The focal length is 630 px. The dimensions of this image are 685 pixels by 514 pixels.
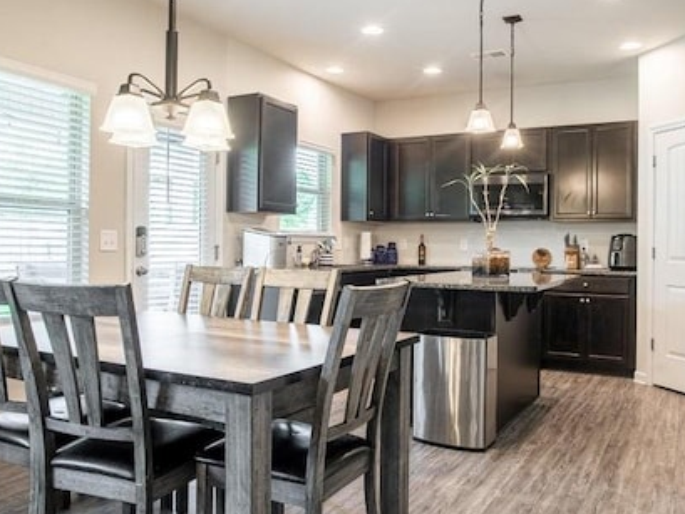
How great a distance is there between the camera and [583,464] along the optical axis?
3.19m

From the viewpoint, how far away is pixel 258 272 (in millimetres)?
2942

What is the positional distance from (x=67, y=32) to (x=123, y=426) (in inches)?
107

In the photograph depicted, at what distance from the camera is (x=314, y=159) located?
242 inches

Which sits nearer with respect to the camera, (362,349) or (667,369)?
(362,349)

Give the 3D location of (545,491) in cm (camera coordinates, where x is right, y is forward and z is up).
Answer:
(92, 284, -106)

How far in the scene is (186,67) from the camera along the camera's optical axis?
14.6 ft

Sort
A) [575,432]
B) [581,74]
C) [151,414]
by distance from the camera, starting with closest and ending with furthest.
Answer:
[151,414], [575,432], [581,74]

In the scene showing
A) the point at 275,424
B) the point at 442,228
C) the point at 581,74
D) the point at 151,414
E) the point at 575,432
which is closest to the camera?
the point at 151,414

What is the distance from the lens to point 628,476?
3.02 meters

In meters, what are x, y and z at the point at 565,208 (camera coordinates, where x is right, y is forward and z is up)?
(2.11, 5.89, 0.46)

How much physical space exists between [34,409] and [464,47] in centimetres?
430

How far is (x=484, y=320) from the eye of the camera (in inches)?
143

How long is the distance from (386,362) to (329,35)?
3.45 metres

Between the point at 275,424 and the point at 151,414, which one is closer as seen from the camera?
the point at 151,414

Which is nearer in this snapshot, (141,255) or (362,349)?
(362,349)

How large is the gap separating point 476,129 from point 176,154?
2.12 meters

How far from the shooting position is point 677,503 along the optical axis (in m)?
2.70

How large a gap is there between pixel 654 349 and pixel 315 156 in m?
3.46

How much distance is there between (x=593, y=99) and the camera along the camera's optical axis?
6.02 m

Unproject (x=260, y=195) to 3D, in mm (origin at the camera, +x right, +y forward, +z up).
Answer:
(-626, 4807, 476)

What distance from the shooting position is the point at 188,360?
6.15 ft

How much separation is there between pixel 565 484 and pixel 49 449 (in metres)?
2.22
